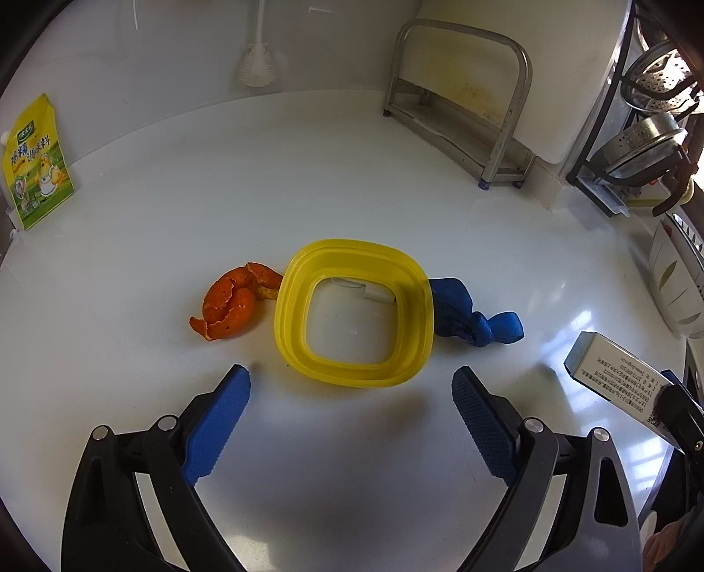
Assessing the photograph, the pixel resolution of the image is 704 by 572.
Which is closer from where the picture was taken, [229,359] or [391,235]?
[229,359]

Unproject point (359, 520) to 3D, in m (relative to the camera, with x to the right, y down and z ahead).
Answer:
(0.003, 0.096, 0.085)

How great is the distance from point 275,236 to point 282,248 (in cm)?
1.3

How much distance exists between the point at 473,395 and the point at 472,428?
1.4 centimetres

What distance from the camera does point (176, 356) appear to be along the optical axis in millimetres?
117

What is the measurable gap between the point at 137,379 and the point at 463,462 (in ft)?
0.563

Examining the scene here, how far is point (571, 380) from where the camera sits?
130mm

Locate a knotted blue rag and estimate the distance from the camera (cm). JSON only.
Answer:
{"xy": [471, 315], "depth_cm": 12.6}

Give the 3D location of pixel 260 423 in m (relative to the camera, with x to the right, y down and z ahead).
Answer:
(-0.041, 0.058, 0.106)

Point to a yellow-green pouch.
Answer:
(35, 167)

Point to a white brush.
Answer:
(258, 66)

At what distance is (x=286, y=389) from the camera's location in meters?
0.117

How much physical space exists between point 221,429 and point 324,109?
38.9cm

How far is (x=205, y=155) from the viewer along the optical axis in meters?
0.237

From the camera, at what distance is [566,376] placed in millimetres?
132

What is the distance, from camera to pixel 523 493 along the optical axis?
41mm

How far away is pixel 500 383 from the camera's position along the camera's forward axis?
0.419 ft

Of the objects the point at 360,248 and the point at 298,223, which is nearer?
the point at 360,248

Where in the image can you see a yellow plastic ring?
(354, 313)

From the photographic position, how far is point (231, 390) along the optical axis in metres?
0.093

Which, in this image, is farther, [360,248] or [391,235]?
[391,235]

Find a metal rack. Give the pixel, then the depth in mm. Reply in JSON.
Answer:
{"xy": [462, 97], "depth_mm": 221}
